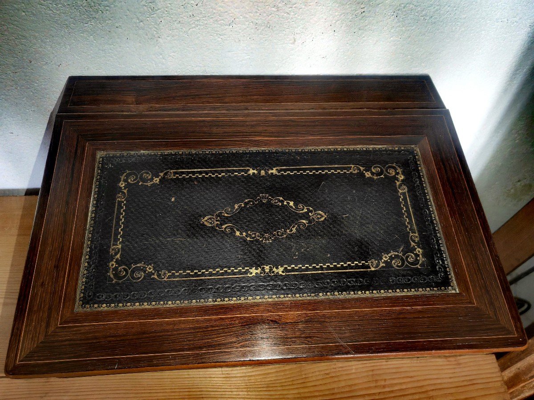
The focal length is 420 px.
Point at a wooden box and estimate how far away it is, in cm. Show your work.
Pixel: (256, 229)
Endpoints: (32, 236), (484, 221)
Size in the image = √((484 − 32)² + (236 − 221)²) = 452 px
Real size ≈ 38.8 cm
Distance from the camera = focal length × real size ÷ size in the image = 420 × 38.8 ÷ 452 = 36.1 cm
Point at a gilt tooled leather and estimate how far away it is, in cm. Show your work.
Pixel: (258, 226)
Endpoints: (87, 231), (437, 223)
Size in the image = √((437 − 87)² + (231 − 223)²) = 350 px
Real size ≈ 30.2 cm
Distance from the camera = focal length × real size ÷ size in the image = 420 × 30.2 ÷ 350 = 36.2 cm
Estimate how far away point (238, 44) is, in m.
0.418
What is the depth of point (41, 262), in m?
0.336
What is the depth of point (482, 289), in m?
0.349
